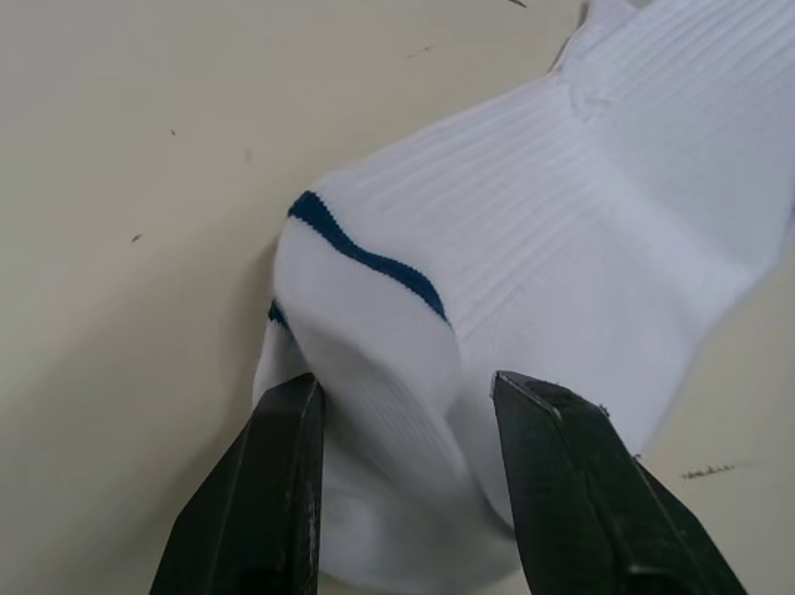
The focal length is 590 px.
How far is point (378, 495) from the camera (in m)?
0.094
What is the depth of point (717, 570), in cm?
5.9
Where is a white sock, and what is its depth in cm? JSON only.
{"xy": [562, 232], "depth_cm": 12.7}
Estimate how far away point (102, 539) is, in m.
0.097
